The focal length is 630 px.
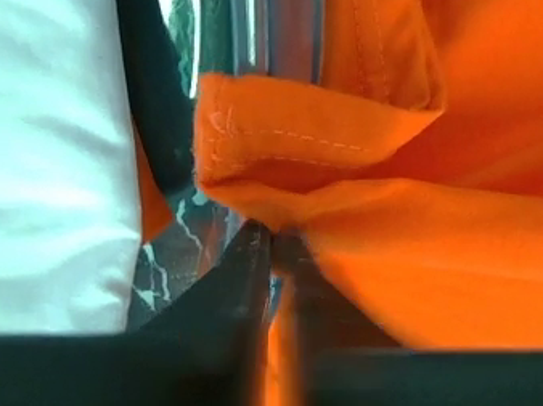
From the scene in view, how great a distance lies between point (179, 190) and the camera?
0.255m

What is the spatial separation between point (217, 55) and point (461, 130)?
87mm

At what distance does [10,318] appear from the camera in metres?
0.208

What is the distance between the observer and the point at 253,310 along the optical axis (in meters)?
0.092

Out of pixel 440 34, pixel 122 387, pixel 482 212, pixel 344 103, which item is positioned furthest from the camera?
pixel 440 34

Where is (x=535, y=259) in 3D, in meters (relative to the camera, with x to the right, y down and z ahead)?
(0.074, 0.016, 0.176)

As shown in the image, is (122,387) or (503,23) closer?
(122,387)

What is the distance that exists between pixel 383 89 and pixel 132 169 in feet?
0.282

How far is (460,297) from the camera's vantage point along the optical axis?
19.2 cm

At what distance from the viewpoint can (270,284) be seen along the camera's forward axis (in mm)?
105

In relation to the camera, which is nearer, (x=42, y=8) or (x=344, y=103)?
(x=344, y=103)

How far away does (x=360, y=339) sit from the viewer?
0.265ft

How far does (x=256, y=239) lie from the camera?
128mm

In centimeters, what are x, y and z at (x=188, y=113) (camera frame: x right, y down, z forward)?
(-3.1, -3.4, 23.3)

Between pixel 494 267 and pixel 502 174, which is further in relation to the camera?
pixel 502 174

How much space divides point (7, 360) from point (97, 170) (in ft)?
0.551

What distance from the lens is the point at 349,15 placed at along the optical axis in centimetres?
17.3

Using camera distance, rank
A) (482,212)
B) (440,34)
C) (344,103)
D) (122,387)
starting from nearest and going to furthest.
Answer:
(122,387)
(344,103)
(482,212)
(440,34)

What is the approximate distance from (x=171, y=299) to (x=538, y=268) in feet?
0.547

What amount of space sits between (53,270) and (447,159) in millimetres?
133

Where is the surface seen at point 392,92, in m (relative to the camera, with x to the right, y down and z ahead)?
(0.035, -0.032, 0.176)

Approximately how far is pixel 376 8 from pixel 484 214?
6.5 centimetres

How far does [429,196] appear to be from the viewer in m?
0.168
